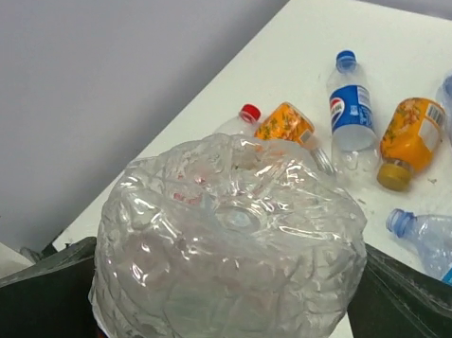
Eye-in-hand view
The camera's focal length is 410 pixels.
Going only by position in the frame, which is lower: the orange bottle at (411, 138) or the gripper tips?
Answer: the gripper tips
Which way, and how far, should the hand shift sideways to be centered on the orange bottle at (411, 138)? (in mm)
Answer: 226 millimeters right
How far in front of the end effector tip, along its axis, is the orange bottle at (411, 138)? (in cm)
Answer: 29.8 centimeters
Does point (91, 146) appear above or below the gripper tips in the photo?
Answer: above
